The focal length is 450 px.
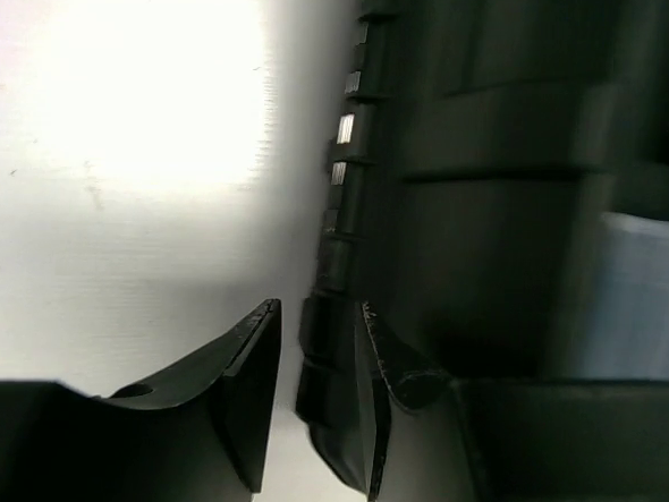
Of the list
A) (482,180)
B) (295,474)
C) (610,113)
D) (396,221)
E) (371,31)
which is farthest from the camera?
(295,474)

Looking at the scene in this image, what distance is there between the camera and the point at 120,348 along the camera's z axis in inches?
10.49

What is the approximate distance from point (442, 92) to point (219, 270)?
17.8cm

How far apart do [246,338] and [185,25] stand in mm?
212

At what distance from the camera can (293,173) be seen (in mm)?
279

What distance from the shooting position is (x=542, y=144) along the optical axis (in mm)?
114

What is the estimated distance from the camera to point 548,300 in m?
0.111

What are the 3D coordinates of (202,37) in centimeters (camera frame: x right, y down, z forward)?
(-7.4, -12.0, 25.1)

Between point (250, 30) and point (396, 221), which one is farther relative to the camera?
point (250, 30)

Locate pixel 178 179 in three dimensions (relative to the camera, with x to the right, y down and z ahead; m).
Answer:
(-0.091, -0.042, 0.260)

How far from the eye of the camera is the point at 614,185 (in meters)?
0.107

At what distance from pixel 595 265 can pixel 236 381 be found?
0.088 meters

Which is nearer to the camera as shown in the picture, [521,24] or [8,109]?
[521,24]

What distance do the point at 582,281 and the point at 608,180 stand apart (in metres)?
0.025

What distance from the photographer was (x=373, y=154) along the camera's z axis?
0.591ft

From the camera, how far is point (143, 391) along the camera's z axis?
0.241ft

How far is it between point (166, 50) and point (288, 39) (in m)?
0.070

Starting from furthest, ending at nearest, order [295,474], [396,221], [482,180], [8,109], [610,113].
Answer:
[295,474] > [8,109] > [396,221] > [482,180] > [610,113]

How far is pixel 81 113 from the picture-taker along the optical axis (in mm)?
239

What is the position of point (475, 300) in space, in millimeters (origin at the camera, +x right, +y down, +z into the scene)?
(41, 14, 128)

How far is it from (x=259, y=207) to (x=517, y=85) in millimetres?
183

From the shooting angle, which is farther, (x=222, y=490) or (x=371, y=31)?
(x=371, y=31)

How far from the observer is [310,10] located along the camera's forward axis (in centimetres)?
26.5
